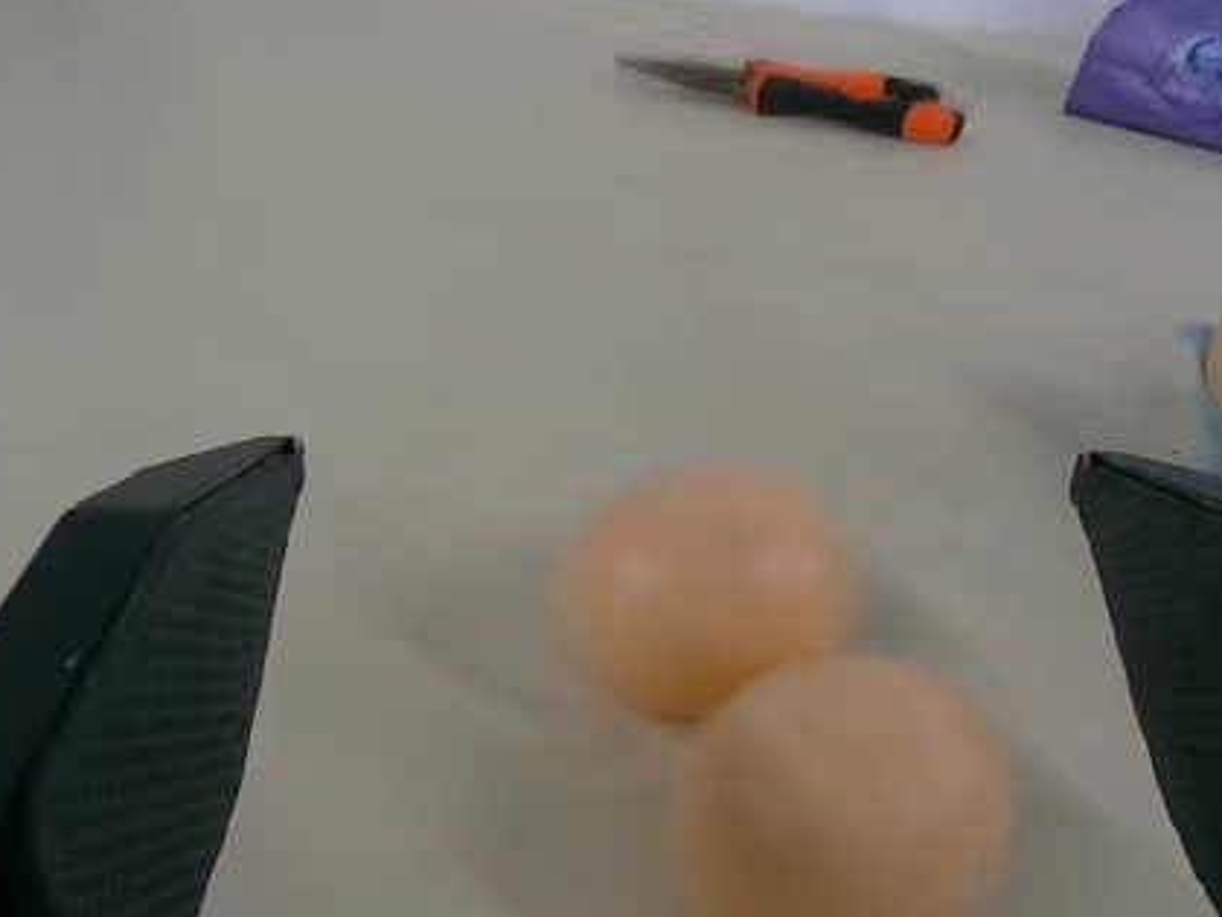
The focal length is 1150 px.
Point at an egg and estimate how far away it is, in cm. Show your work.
Position in the image: (842, 813)
Edges: (673, 818), (1011, 818)
Size in pixels = 1011 − 673 = 338 px
Physical size ≈ 4.2 cm
Depth = focal length × physical size / size in pixels = 1150 × 4.2 / 338 = 14.3 cm
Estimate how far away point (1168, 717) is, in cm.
8.7
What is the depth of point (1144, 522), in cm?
9.3
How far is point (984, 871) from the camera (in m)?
0.138
